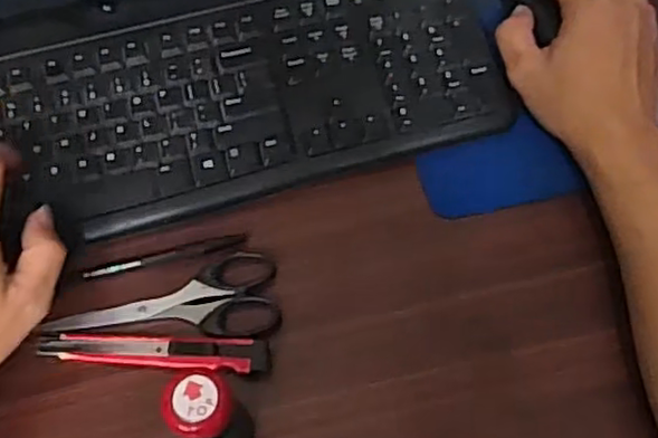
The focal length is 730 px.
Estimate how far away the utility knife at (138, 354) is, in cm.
44.3
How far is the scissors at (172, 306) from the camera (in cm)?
45.8
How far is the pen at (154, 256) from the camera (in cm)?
47.7
